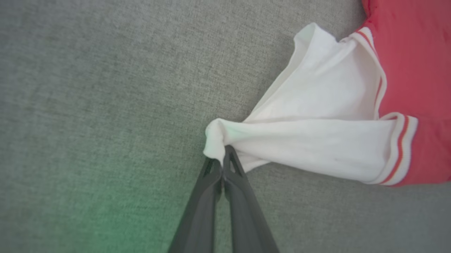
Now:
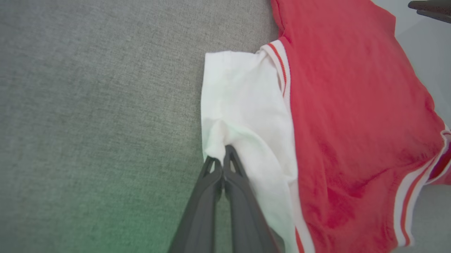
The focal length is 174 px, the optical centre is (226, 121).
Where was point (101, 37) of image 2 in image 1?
[198, 17]
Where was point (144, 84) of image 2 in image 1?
[241, 71]
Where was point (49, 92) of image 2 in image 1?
[154, 78]
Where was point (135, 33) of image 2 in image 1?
[230, 13]
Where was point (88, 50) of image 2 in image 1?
[186, 32]
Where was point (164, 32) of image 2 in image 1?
[257, 11]
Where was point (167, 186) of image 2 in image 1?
[261, 175]
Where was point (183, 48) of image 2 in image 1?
[276, 30]
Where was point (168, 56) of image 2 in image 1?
[262, 40]
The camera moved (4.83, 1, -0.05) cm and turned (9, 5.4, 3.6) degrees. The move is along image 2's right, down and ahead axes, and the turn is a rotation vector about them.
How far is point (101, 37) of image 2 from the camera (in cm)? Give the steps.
In image 1: (198, 17)
Lens distortion: small
Without the rotation = (198, 17) rotated by (-9, -5.4, -3.6) degrees = (178, 52)
Shift in x = 178 - 101 = 77 px
Pixels from centre = 178 - 226 = -48 px
Depth = (focal length * move right - pixels from centre * move ahead) / shift = (174 * 4.83 - (-48) * (-0.05)) / 77 = (840.42 - 2.4) / 77 = 838.02 / 77 = 10.9 cm
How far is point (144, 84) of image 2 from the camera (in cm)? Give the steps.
In image 1: (241, 71)
Lens distortion: small
Without the rotation = (241, 71) rotated by (-9, -5.4, -3.6) degrees = (222, 99)
Shift in x = 222 - 144 = 78 px
Pixels from centre = 222 - 226 = -4 px
Depth = (focal length * move right - pixels from centre * move ahead) / shift = (174 * 4.83 - (-4) * (-0.05)) / 78 = (840.42 - 0.2) / 78 = 840.22 / 78 = 10.8 cm
